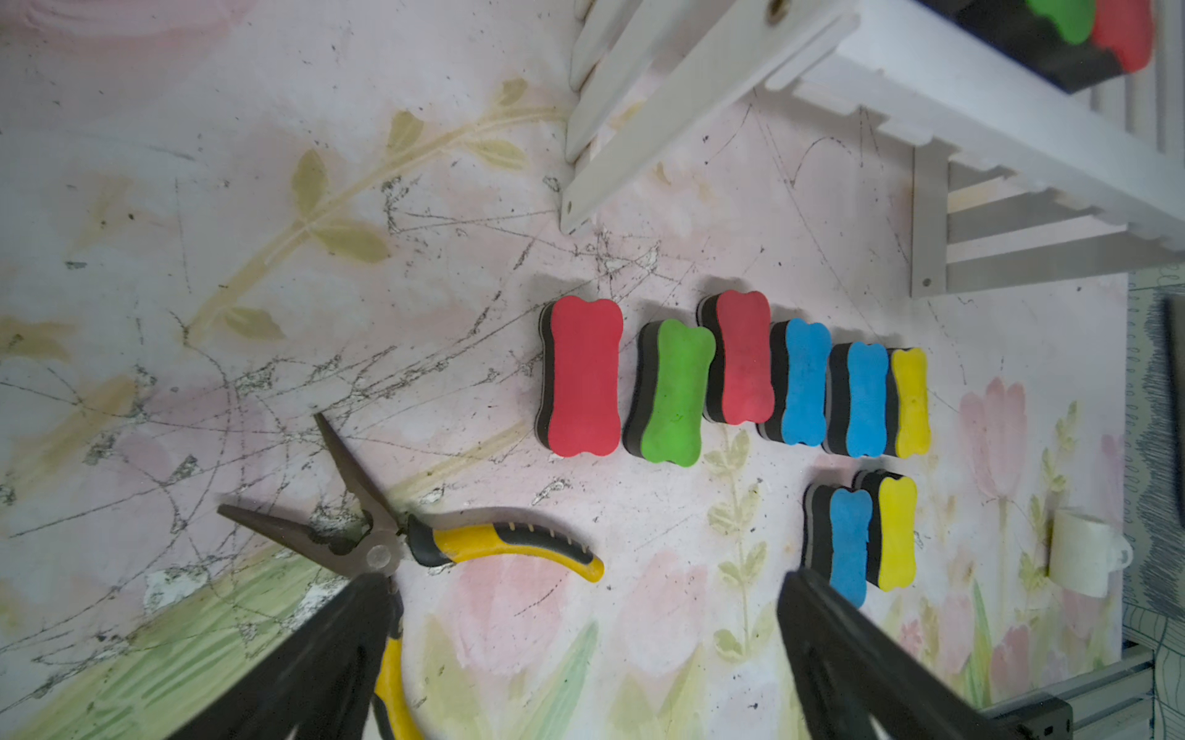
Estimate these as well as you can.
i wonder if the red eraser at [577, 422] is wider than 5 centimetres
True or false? false
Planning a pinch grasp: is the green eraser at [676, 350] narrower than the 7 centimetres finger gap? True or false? true
